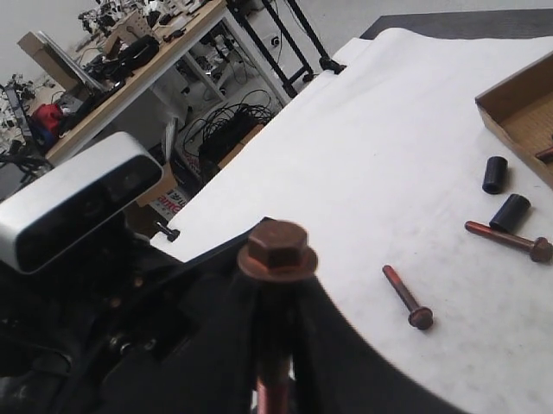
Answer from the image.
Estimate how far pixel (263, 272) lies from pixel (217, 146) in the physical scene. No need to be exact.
My estimate is 2.19 m.
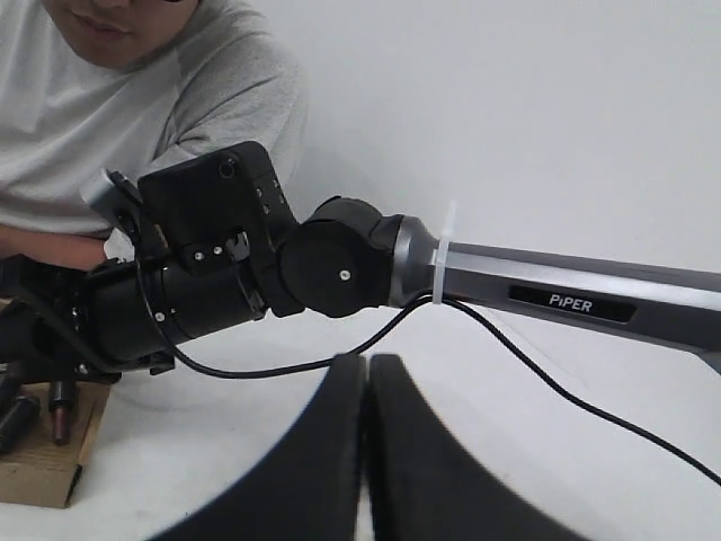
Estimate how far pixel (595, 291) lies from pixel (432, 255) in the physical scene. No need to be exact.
My estimate is 0.09 m.
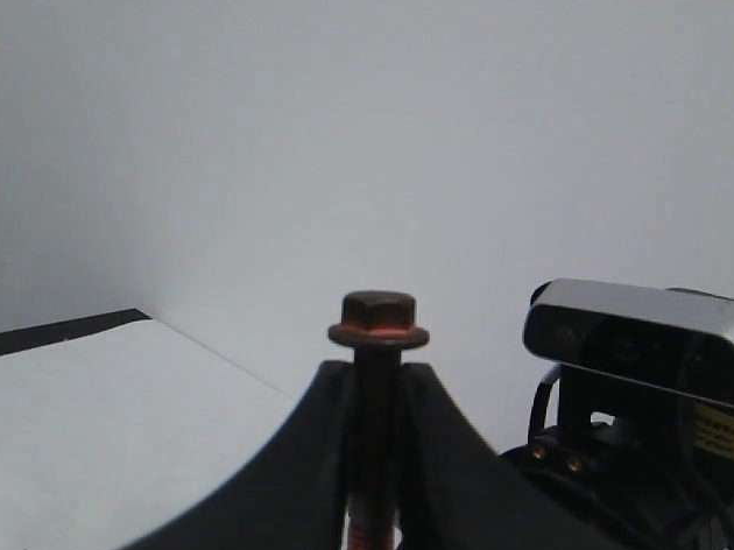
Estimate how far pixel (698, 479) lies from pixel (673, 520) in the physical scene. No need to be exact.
My estimate is 0.03 m.
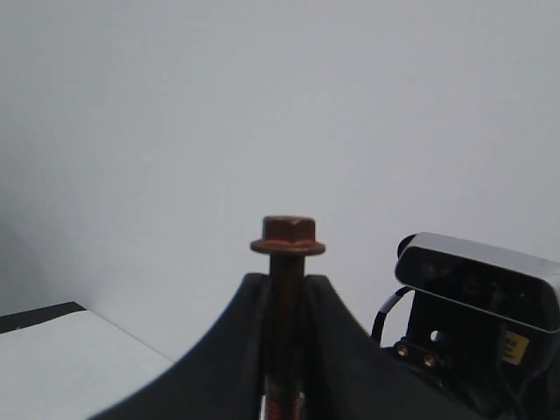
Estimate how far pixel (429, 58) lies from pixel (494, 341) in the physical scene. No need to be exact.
My estimate is 0.39 m.
